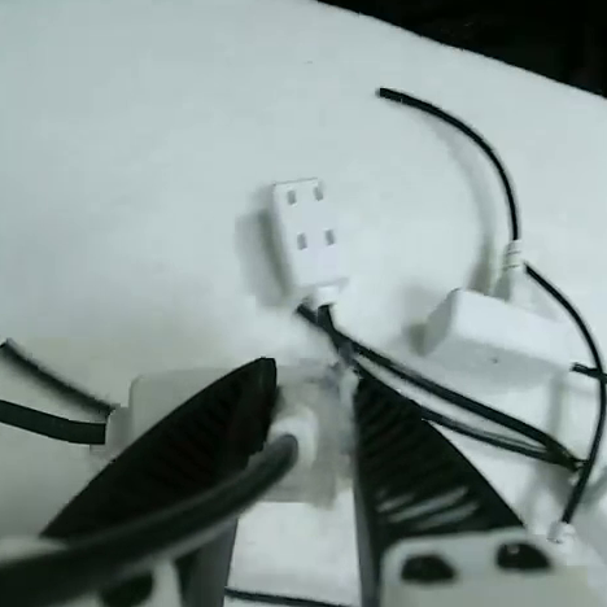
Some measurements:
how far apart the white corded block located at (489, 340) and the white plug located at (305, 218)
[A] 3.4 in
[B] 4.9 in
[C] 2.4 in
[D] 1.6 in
[A] 3.4 in
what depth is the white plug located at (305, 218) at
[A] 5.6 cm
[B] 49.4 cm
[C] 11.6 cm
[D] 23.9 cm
[D] 23.9 cm
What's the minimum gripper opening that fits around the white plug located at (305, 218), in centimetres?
2.7 cm
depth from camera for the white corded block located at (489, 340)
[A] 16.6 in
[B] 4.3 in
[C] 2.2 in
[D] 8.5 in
[D] 8.5 in
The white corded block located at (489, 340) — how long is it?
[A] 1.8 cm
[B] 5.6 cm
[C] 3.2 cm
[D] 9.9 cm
[B] 5.6 cm
